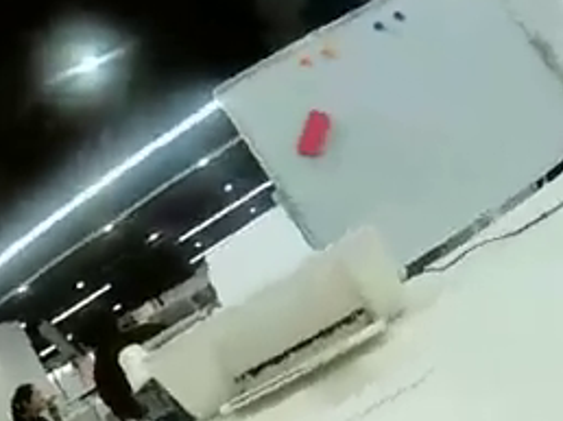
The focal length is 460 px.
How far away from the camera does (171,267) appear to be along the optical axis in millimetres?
3305

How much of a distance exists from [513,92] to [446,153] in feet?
0.962

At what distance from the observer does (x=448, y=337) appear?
45.2cm

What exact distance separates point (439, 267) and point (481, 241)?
0.109m

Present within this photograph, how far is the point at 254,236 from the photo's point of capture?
3.318ft

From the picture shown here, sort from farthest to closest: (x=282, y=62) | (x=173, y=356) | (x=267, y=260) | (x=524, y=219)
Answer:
1. (x=282, y=62)
2. (x=267, y=260)
3. (x=524, y=219)
4. (x=173, y=356)

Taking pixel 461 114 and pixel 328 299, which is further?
pixel 461 114

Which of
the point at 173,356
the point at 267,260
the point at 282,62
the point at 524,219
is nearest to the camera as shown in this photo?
the point at 173,356

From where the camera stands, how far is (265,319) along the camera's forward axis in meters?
0.685

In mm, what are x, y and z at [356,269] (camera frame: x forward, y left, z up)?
(678, -114, -83)

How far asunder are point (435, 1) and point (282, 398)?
1.076 meters

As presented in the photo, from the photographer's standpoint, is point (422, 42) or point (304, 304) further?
point (422, 42)

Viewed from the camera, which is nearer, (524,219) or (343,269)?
(343,269)

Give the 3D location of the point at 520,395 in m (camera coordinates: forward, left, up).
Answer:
(0.249, -0.161, -0.104)

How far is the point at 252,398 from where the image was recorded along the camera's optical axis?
1.927ft

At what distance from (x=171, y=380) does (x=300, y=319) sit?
0.224 meters

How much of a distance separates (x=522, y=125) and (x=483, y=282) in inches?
28.04

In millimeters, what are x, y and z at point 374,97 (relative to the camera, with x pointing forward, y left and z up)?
(1088, -235, 276)

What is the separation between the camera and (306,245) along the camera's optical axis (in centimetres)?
95.2

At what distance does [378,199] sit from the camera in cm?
105.4

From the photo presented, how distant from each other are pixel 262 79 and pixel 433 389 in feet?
2.947

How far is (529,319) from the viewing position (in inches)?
14.03

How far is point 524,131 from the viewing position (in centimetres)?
108.3
